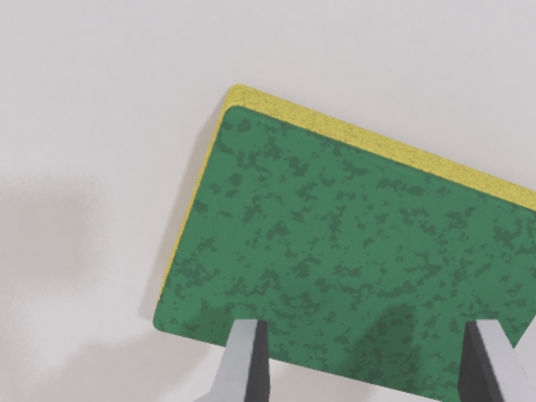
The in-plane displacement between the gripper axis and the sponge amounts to 0.0 in left and 0.5 in up.
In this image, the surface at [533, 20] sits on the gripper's right.
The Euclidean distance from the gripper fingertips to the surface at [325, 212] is 1.6 in.
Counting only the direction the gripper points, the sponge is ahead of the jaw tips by 1.2 in.
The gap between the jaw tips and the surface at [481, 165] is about 3.2 in.
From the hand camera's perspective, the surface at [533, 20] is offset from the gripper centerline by 2.8 in up.
